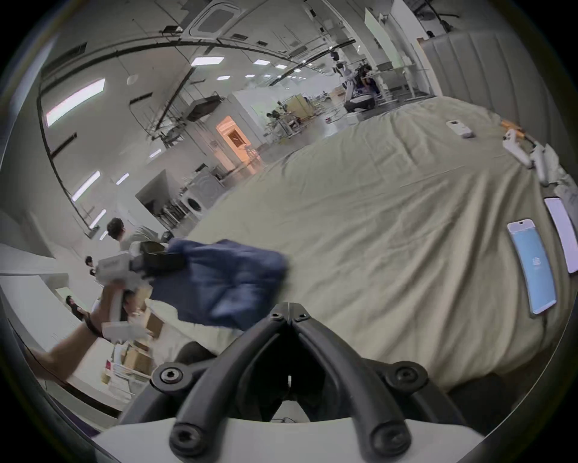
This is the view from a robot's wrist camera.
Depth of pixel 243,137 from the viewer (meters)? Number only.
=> 6.67
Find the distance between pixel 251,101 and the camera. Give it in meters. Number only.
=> 5.95
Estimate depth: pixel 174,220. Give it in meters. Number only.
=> 6.41
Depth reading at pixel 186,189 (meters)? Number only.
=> 2.48
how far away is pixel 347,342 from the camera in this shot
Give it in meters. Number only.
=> 0.19
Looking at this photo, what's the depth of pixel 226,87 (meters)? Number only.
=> 5.46
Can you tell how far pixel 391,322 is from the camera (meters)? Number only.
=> 0.17
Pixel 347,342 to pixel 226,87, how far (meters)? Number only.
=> 8.86
